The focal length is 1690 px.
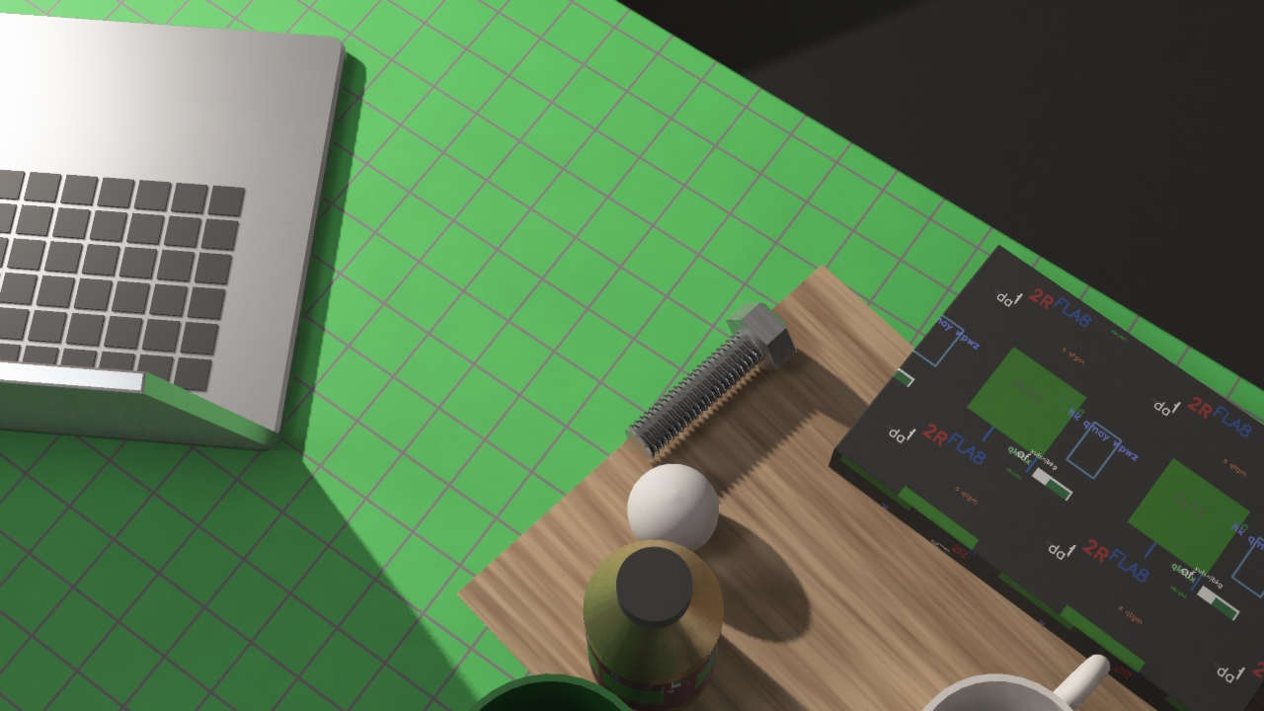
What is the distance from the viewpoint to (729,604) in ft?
2.603

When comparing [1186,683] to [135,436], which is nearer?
[1186,683]

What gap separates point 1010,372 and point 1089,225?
96.6cm

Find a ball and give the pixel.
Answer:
(673, 507)

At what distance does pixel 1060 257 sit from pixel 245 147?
3.427ft

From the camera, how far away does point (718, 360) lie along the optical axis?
814mm

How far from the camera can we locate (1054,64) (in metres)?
1.790

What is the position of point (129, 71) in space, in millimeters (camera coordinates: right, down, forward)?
(-264, -149, 891)

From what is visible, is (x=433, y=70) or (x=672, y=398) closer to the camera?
(x=672, y=398)

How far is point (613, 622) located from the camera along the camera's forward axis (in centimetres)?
68.0

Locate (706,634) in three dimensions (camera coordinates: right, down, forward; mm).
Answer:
(30, 113, 688)

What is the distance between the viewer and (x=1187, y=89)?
1778 mm

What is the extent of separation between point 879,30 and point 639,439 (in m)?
1.111

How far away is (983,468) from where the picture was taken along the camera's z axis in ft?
2.588

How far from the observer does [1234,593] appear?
0.766 metres

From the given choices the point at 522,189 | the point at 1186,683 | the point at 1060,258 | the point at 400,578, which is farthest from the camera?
the point at 1060,258

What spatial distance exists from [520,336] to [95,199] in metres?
0.229

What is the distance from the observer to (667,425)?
80.4cm
